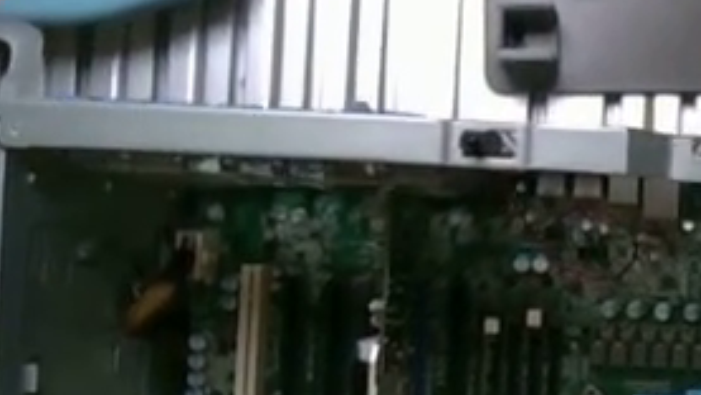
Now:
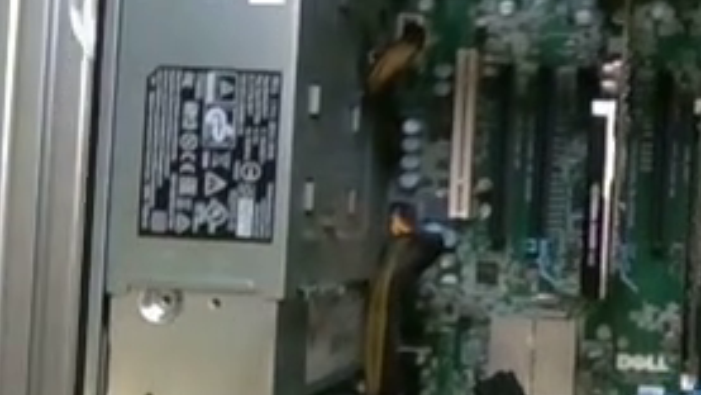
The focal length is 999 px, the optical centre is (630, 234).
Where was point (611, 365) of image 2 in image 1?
out of view
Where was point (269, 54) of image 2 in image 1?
out of view
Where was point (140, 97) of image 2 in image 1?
out of view
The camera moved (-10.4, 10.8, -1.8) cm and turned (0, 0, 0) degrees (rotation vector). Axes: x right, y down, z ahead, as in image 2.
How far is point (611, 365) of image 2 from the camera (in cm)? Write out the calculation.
Same point in image 1: out of view, so can't triangulate
Depth: about 52.3 cm
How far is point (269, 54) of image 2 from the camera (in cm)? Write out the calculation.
Same point in image 1: out of view, so can't triangulate
Depth: about 37.2 cm
